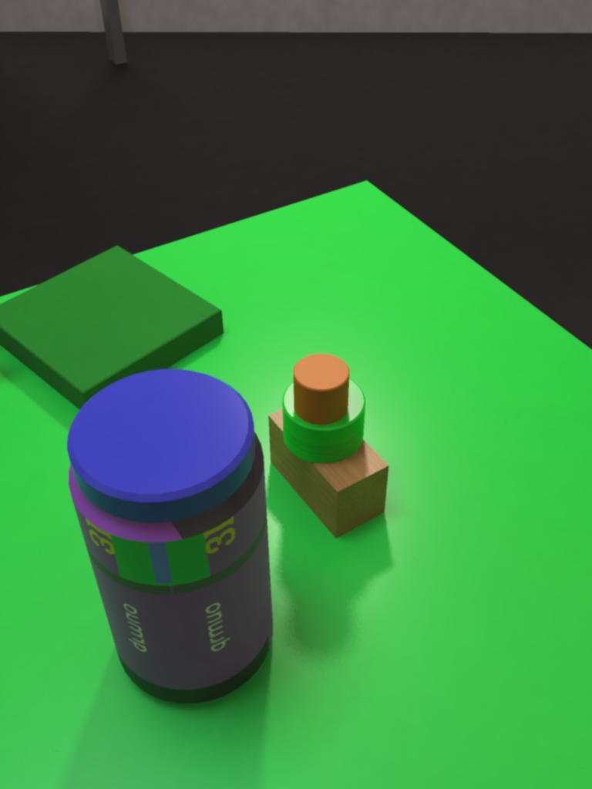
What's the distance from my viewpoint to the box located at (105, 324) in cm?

55.2cm

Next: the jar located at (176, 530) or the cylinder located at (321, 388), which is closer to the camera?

The jar

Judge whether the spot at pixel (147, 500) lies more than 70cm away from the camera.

No

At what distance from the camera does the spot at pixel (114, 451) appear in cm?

30.2cm

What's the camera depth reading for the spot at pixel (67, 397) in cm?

52.7cm

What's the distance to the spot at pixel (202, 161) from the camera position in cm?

239.7cm

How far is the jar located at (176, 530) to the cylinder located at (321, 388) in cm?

13.0cm

